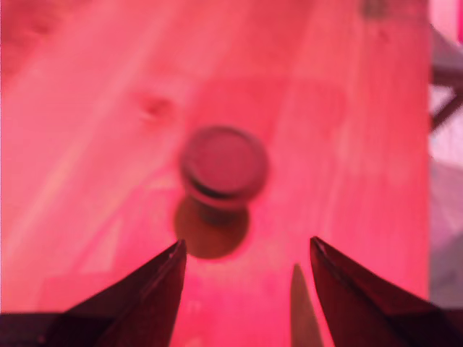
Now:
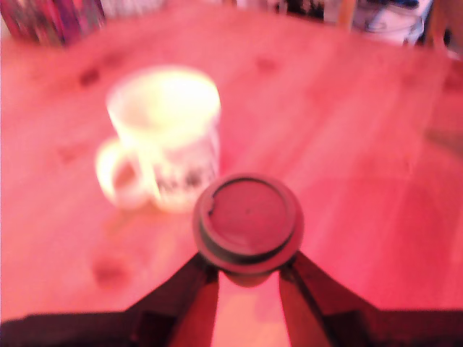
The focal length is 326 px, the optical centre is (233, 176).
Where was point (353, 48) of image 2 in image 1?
out of view
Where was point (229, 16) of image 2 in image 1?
out of view
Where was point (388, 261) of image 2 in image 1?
[241, 54]
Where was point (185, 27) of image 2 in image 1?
out of view
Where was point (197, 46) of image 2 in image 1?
out of view
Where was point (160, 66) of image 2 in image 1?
out of view
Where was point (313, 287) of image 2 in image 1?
on the gripper
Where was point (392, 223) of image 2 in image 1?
[248, 18]
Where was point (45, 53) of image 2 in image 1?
out of view
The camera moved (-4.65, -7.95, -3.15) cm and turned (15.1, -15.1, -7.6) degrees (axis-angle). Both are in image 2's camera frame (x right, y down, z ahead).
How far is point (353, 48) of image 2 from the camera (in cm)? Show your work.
Same point in image 1: out of view, so can't triangulate
Depth ≈ 47.6 cm
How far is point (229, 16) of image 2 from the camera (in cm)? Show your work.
Same point in image 1: out of view, so can't triangulate
Depth ≈ 56.6 cm
